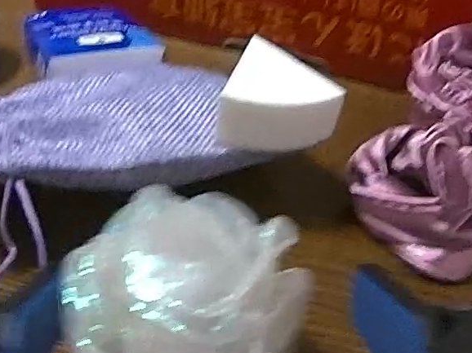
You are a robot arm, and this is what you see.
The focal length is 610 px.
Question: Does the white wedge sponge at pixel (278, 104) measure narrower than 20 mm? Reply YES or NO.
Answer: NO

Question: can you tell me if the purple satin scrunchie at pixel (447, 189) is down or up from the white wedge sponge at pixel (278, 104) in the picture?
Answer: down

Question: in the image, relative to the purple satin scrunchie at pixel (447, 189), is the white wedge sponge at pixel (278, 104) left or right?
Answer: left

